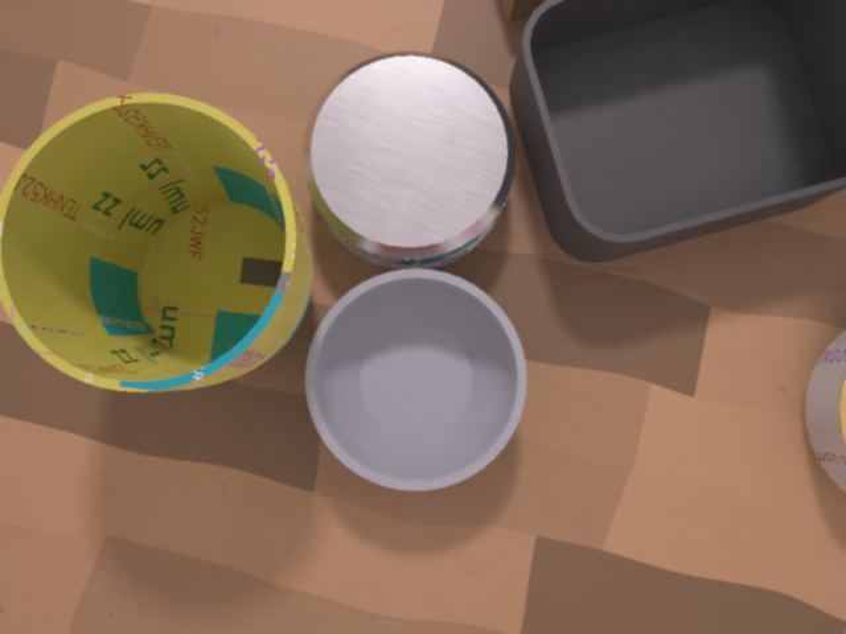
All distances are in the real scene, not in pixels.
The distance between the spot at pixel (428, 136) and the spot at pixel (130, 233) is 12 cm.
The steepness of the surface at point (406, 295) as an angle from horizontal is 60 deg.
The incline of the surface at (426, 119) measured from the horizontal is 0 deg.
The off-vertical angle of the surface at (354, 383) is 52 deg.
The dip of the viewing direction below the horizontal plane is 84 deg.
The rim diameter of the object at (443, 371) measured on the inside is 8 cm.
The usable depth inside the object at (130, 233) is 9 cm.
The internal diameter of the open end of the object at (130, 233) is 9 cm.
